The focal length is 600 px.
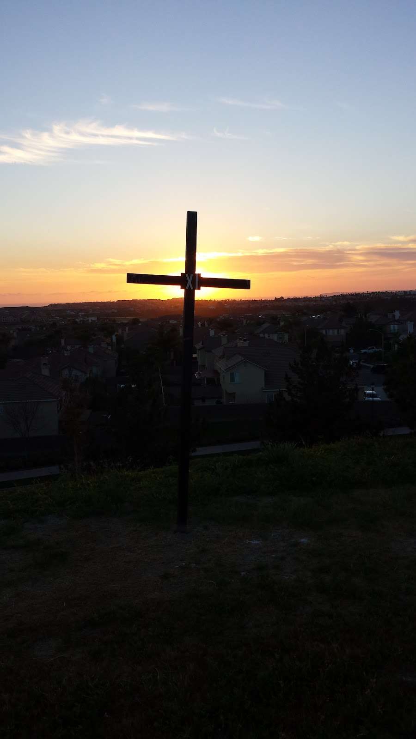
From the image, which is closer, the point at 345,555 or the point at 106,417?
the point at 345,555

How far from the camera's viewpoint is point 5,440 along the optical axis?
29172mm

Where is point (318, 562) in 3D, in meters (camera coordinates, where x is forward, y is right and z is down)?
(5.26, 0.97, 1.70)

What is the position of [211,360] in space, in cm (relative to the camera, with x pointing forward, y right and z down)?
(5575, 37, -84)

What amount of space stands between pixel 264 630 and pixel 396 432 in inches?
1064

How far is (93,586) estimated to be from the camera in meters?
4.93

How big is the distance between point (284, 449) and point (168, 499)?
2374 mm

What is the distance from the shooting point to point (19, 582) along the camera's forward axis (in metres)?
5.07

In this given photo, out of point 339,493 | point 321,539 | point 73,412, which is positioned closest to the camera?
point 321,539

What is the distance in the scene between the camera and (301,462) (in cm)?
838

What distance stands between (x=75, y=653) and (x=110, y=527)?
8.15ft

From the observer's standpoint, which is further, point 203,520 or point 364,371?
point 364,371

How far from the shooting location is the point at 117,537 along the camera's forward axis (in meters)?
6.09

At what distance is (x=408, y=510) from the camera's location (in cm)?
661

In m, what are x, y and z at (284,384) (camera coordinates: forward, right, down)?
(39.56, 5.10, 1.00)

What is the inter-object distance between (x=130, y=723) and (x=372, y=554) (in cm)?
294

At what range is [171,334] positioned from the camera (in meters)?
67.6

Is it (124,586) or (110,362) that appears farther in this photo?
(110,362)

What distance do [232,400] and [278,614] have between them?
36433 mm

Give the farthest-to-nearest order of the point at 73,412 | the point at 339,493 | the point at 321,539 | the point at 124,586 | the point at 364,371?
1. the point at 364,371
2. the point at 73,412
3. the point at 339,493
4. the point at 321,539
5. the point at 124,586

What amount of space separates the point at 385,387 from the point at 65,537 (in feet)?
93.1

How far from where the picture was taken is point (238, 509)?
22.2 ft

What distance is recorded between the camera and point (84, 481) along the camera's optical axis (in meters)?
8.02
